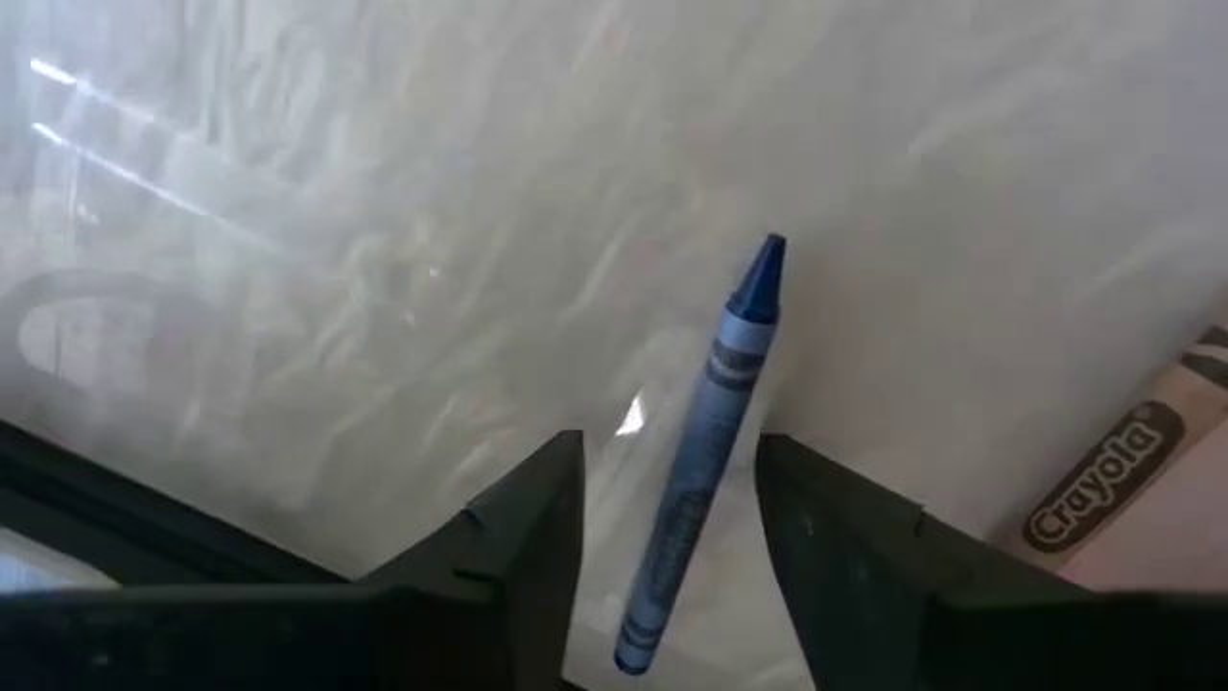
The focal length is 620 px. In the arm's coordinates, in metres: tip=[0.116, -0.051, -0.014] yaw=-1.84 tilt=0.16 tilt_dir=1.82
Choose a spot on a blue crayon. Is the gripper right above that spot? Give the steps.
Blue crayon: pixel (753, 308)
Going straight down, the gripper lands at: (677, 459)
Error right in the picture ≈ 0.011 m
Error up in the picture ≈ 0.032 m
Picture right, in the arm's axes = (cos(yaw), sin(yaw)) = (cos(-1.84), sin(-1.84)) = (-0.266, -0.964)
Picture up, in the arm's axes = (-sin(yaw), cos(yaw)) = (0.964, -0.266)
Move = error right × picture right + error up × picture up = 0.011 × (-0.266, -0.964) + 0.032 × (0.964, -0.266) = (0.028, -0.019) m
New position = tip + move = (0.116, -0.051) + (0.028, -0.019) = (0.144, -0.070) m
Length of the move = √(0.028² + (-0.019)²) = 0.034 m
Lined up (within 0.02 m)? 0.034 ≥ 0.02, so no
